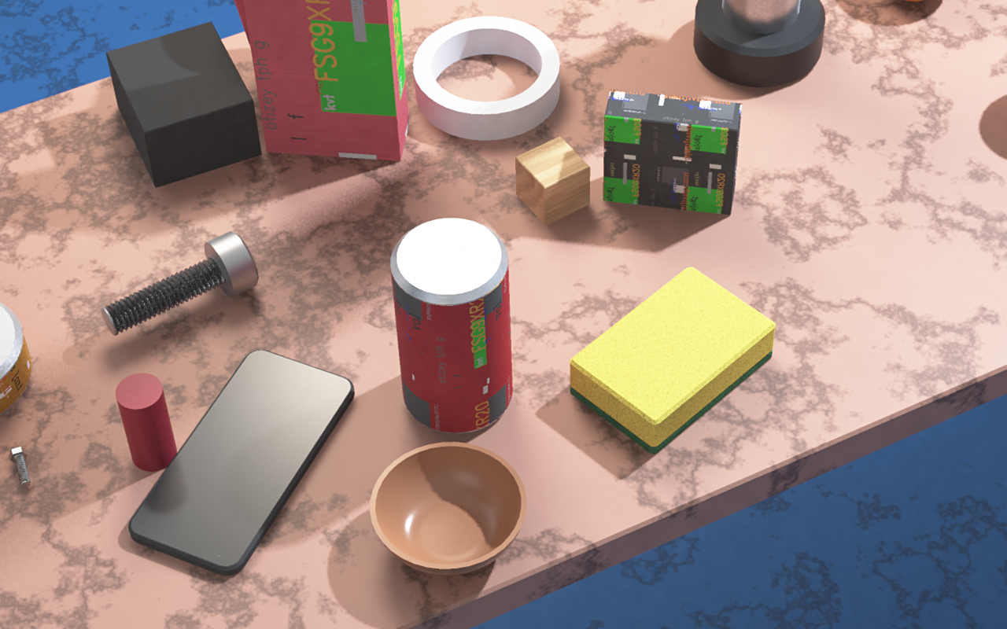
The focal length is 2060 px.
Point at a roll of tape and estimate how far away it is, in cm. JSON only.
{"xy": [492, 113], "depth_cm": 136.7}
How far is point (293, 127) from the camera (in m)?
1.362
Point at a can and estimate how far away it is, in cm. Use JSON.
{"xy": [453, 324], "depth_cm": 114.1}
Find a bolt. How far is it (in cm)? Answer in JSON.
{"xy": [20, 465], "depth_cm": 120.2}
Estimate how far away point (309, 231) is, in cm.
133.2
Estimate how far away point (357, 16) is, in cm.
128.2
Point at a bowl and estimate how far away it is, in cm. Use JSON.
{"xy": [448, 507], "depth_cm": 117.8}
